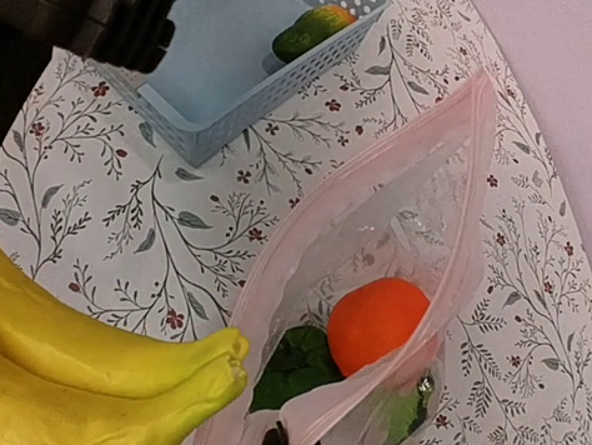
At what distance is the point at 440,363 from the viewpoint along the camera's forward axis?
1.236 ft

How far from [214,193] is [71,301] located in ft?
0.525

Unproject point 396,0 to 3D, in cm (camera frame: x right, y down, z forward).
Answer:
(14.9, -32.5, 55.7)

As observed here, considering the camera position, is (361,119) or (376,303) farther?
(361,119)

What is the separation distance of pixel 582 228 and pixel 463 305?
0.255 m

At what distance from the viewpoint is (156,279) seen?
34.3 centimetres

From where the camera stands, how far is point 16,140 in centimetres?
35.0

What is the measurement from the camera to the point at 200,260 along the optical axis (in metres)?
0.358

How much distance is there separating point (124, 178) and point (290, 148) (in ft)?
0.537

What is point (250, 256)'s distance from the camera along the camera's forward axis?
0.370 metres

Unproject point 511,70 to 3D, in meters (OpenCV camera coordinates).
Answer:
(0.334, -0.234, 0.573)

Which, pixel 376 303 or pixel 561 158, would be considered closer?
pixel 376 303

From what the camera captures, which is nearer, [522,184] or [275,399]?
[275,399]

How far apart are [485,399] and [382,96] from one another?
1.151 ft

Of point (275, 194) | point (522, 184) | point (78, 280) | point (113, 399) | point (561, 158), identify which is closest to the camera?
point (113, 399)

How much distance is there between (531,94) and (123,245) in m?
0.580

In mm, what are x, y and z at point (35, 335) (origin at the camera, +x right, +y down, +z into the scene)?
(-80, 35, 111)

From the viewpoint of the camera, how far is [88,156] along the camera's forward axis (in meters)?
0.364

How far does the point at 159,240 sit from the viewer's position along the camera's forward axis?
355mm

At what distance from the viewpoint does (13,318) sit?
0.365 ft

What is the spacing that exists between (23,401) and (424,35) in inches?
23.70

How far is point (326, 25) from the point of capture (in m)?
0.418

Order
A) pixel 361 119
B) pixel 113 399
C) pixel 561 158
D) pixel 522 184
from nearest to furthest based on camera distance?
pixel 113 399
pixel 361 119
pixel 522 184
pixel 561 158
